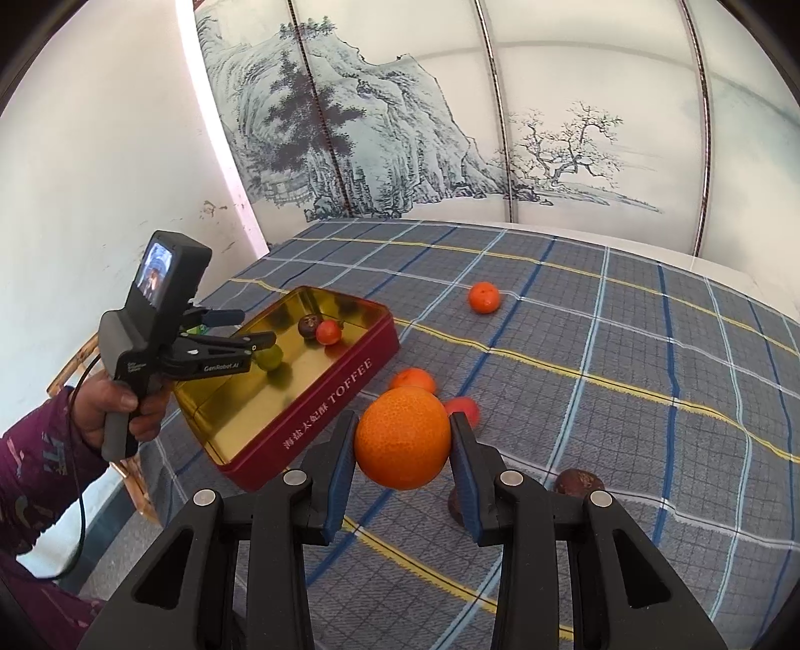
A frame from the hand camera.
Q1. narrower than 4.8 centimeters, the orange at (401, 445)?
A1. yes

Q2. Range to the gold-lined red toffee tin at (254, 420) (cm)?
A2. 30.4 centimeters

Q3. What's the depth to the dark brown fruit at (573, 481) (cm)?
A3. 16.9 centimeters

